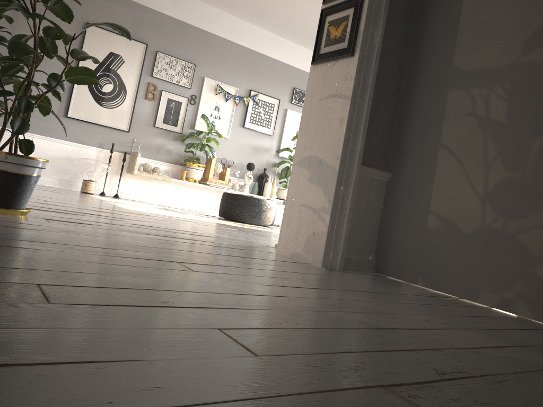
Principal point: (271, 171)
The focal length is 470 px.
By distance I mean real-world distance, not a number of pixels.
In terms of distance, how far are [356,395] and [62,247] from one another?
1.24 m

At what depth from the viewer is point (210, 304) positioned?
120cm

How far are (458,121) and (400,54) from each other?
592 mm

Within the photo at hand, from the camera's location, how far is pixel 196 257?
2.02 meters

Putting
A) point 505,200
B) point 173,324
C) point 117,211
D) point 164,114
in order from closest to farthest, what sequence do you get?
point 173,324
point 505,200
point 117,211
point 164,114

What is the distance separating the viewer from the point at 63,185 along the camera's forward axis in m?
5.88

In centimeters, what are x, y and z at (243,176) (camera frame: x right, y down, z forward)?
(-44, 7, 738)

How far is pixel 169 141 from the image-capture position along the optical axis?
6655 mm

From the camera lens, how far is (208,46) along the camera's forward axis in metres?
6.93

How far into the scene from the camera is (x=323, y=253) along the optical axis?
2.51 metres

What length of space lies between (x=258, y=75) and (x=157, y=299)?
656 cm

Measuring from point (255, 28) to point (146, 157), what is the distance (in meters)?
2.70

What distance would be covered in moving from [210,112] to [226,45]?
1.06 metres

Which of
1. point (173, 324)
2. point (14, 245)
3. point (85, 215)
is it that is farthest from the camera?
point (85, 215)

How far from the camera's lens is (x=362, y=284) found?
2.15m

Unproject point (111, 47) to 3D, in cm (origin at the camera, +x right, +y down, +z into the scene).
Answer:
(-209, -161, 612)

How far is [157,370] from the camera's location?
2.34 feet

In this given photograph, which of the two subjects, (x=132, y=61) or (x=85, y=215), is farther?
(x=132, y=61)

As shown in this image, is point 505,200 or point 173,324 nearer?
point 173,324

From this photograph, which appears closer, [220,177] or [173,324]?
[173,324]

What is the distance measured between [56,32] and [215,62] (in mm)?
4631

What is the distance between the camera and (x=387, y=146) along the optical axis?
281 centimetres

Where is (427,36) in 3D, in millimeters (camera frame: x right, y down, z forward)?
(927, -803, 2785)
